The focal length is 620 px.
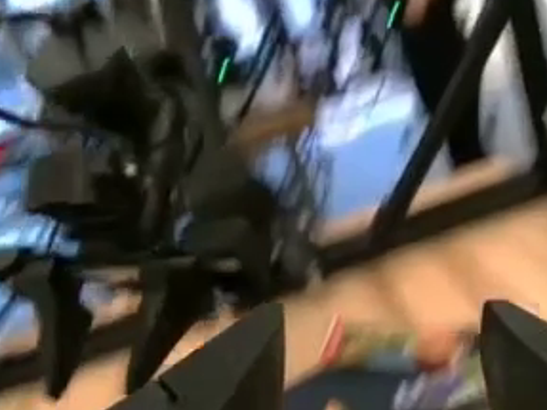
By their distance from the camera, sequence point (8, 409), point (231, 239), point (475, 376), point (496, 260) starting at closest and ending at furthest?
1. point (231, 239)
2. point (475, 376)
3. point (496, 260)
4. point (8, 409)

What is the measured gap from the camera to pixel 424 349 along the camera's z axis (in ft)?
1.57

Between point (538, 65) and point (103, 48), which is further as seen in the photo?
point (538, 65)

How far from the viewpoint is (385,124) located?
129.05 inches

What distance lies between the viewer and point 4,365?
75.5 cm

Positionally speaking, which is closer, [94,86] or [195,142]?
[94,86]

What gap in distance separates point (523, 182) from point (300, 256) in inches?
11.19

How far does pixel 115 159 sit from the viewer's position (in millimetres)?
374

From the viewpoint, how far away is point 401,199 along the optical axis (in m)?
0.70

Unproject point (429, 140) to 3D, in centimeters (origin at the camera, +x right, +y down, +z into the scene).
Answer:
(17.8, -7.3, 69.0)

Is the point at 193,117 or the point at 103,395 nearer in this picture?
the point at 193,117

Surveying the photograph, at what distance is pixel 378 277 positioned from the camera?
66.6cm

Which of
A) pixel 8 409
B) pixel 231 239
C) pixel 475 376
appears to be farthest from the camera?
pixel 8 409

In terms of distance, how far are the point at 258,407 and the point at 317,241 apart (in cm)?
69.7

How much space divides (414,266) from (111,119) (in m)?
0.39

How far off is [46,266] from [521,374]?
0.36m

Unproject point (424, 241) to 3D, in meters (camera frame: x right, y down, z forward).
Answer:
(0.176, 0.042, 0.707)

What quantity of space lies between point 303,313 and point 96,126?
1.085 feet

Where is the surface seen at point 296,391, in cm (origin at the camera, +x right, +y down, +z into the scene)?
(2.0, 15.7, 51.5)

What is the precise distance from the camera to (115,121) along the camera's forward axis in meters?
0.40

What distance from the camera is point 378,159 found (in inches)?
128.83

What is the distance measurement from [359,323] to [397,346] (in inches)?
3.40

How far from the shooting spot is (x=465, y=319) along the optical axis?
0.53 metres
